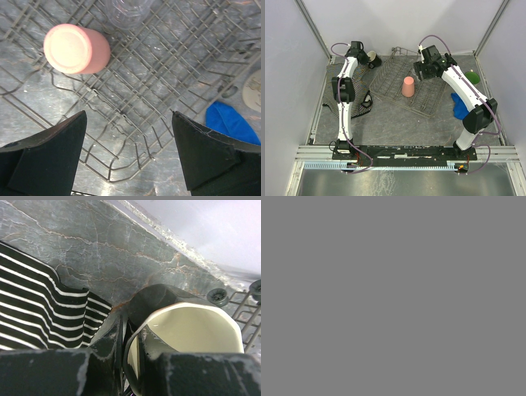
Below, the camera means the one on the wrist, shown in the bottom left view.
The spot at (37, 345) sits 15.0 centimetres from the camera.
In this image, the depth of the mug seen at (191, 326) is roughly 15.4 centimetres.
Of the spot at (79, 273) and the spot at (116, 359), the one farther from the camera is the spot at (79, 273).
The estimated depth of the spot at (69, 220) from the camera is 15.4 centimetres.
distance from the spot at (69, 220) to the mug seen at (191, 326) is roughly 15.8 centimetres
Comparing the spot at (63, 310) and the spot at (231, 250), the smaller distance from the camera belongs to the spot at (63, 310).
The range from the camera to the spot at (87, 315) is 17.2 centimetres.
The estimated distance from the spot at (87, 315) to the spot at (231, 250) is 17.9 centimetres.
